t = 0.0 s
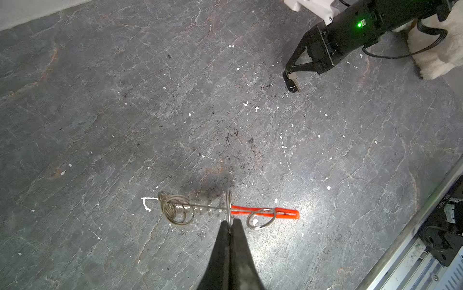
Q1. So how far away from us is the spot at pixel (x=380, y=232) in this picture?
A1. Depth: 32 centimetres.

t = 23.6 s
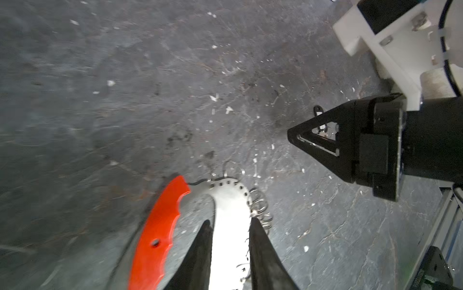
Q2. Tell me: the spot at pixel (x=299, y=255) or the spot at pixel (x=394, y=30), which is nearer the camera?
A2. The spot at pixel (x=394, y=30), by the look of it.

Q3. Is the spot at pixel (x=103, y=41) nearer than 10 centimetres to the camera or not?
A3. no

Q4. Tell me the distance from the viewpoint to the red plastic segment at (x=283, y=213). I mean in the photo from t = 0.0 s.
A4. The depth is 29 centimetres.

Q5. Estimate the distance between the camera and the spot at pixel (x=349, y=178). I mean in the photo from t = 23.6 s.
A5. 14 centimetres or so.

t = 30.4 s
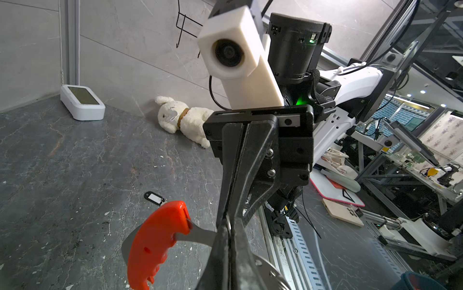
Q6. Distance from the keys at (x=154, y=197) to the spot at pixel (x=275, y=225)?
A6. The distance is about 33 centimetres.

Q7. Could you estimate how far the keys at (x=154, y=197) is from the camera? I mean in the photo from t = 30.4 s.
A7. Close to 38 centimetres.

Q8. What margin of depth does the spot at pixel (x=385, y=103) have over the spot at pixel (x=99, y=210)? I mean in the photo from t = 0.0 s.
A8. It's 13 centimetres farther away.

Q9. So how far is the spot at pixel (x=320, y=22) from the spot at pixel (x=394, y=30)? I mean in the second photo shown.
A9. Best guess: 32 centimetres.

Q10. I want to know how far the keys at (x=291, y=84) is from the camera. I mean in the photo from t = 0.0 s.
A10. Depth: 35 centimetres.

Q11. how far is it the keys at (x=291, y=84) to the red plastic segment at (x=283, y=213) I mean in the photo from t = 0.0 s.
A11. Somewhere around 25 centimetres.

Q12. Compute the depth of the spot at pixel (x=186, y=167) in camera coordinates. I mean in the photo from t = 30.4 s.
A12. It's about 51 centimetres away.

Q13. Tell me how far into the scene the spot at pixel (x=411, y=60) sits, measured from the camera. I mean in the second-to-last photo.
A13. I'd say 11 centimetres.

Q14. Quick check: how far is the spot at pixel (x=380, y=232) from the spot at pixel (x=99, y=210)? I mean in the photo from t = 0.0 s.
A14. Just about 50 centimetres.

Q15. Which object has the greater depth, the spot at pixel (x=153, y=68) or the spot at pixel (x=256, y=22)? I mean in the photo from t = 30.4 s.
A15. Looks like the spot at pixel (x=153, y=68).

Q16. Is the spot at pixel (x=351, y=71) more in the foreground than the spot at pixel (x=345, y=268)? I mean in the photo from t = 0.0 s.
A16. no

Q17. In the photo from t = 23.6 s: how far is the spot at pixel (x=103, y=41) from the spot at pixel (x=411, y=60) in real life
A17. About 28 centimetres apart.

